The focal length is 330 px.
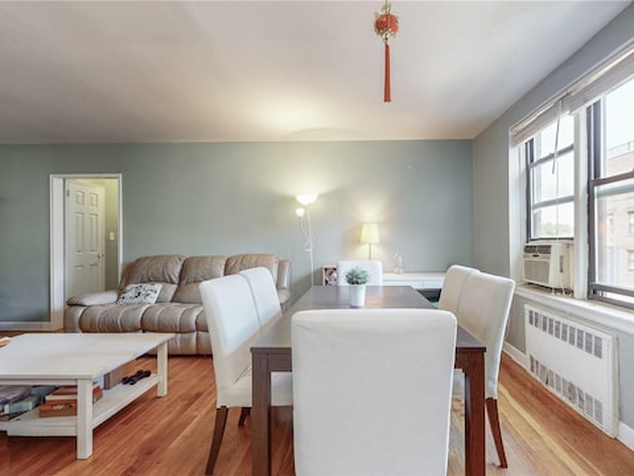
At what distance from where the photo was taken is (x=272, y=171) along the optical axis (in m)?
4.26

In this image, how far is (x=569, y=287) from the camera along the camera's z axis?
218cm

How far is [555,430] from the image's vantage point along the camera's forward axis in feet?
5.84

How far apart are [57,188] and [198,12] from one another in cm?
383

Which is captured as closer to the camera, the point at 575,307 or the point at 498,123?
the point at 575,307

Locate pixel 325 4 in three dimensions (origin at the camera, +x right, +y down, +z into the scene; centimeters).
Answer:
(6, -122, 174)

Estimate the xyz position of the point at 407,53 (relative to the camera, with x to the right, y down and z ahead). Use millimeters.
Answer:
(613, -1227, 2149)

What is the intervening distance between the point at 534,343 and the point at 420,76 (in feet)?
7.33

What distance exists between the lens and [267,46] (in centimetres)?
217

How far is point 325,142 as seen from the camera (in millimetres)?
4151

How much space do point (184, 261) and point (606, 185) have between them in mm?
4151

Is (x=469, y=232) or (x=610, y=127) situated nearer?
(x=610, y=127)

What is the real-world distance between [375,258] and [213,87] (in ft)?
8.27

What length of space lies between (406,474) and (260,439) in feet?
1.75

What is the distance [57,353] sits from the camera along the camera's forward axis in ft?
7.55

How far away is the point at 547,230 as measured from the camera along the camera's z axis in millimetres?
2636

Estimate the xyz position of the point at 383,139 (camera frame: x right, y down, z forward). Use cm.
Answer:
(85, -123, 406)

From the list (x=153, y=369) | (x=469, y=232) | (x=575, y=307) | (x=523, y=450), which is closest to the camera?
(x=523, y=450)

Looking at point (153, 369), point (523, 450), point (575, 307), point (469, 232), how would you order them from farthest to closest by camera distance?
point (469, 232), point (153, 369), point (575, 307), point (523, 450)

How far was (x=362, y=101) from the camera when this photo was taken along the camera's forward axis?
294 centimetres

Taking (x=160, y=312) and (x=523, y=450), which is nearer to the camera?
(x=523, y=450)

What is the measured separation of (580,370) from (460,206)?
2.45 m

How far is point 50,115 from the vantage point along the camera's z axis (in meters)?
3.58
